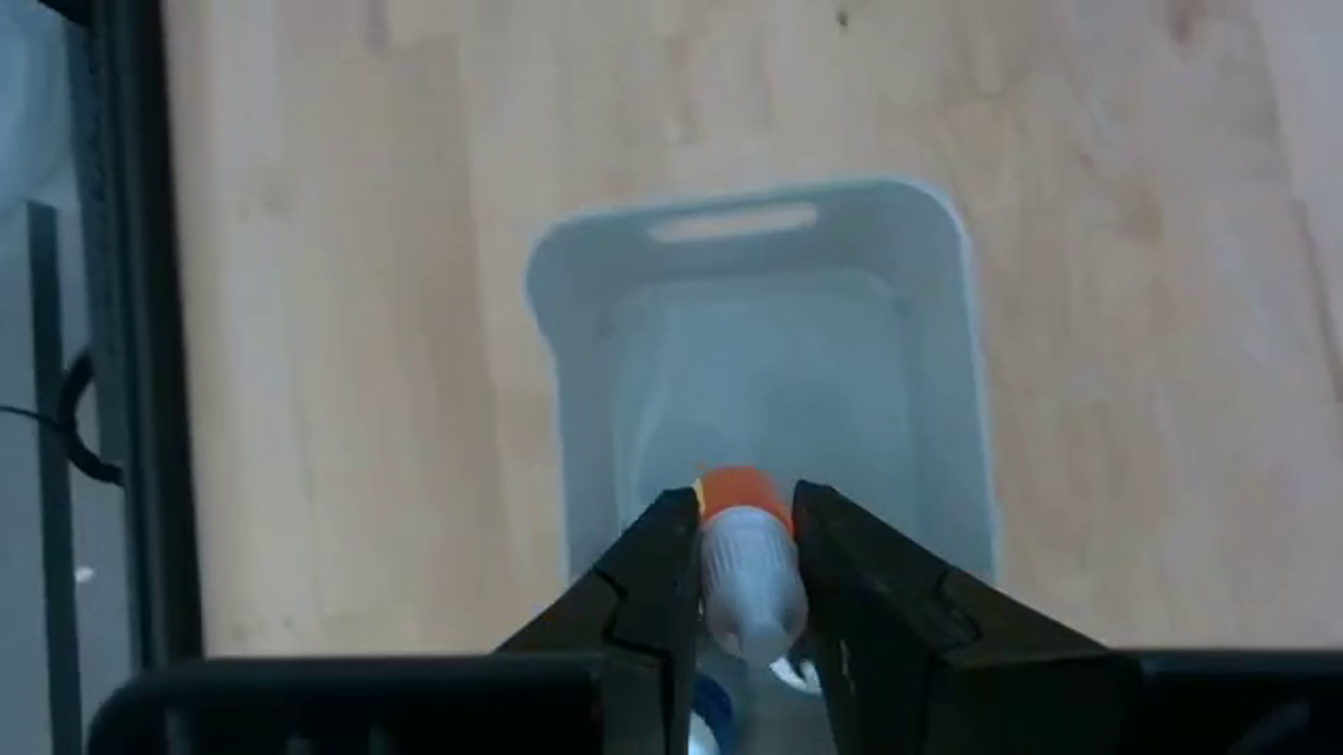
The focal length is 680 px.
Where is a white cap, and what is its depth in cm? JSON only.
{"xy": [748, 552], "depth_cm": 8.9}
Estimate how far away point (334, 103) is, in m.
0.32
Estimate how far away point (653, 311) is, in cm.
28.5
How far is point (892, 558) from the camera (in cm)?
7.8
